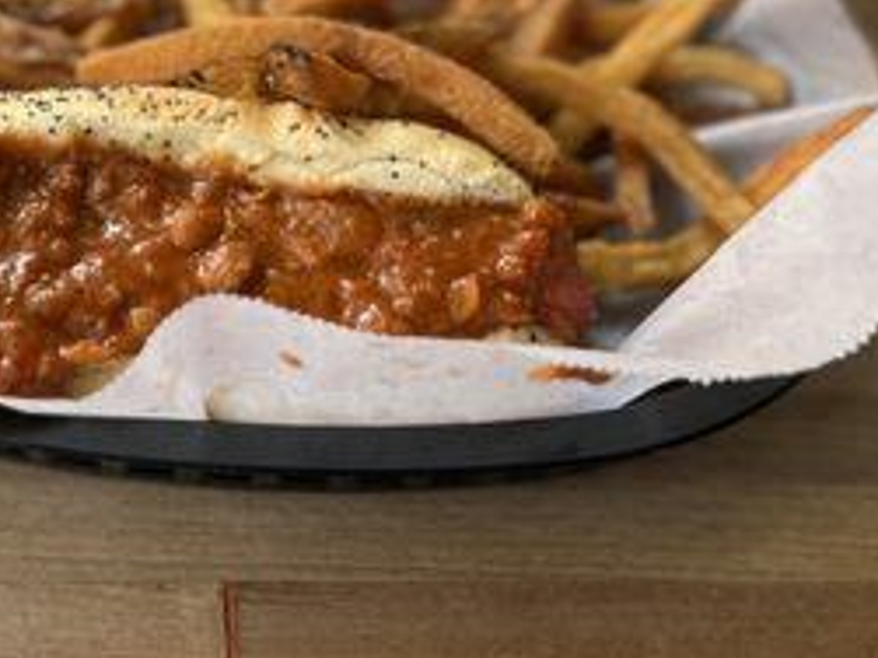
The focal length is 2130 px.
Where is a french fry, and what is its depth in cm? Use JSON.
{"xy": [355, 54], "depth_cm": 42.3}
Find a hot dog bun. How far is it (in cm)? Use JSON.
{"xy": [152, 138], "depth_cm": 41.5}
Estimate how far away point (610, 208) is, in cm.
43.6
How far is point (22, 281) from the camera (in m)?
0.41
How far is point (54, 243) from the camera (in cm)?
40.9
